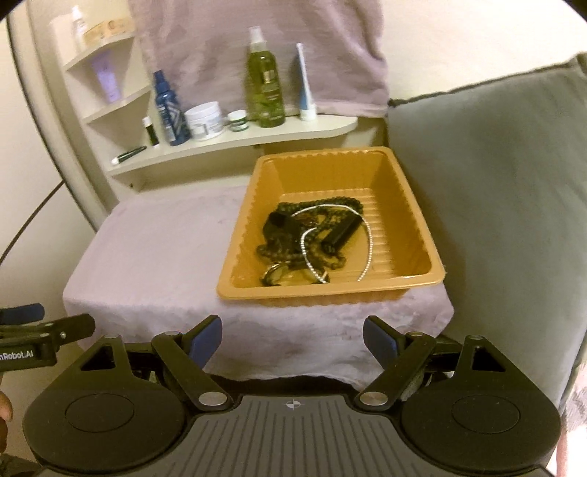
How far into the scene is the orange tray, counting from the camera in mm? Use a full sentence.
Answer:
Relative to the camera, the orange tray sits at a depth of 289 mm.
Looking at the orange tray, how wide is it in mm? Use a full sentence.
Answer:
The width across the orange tray works out to 209 mm.
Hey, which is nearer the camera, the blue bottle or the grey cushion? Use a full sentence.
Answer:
Depth-wise, of the blue bottle and the grey cushion, the nearer is the grey cushion.
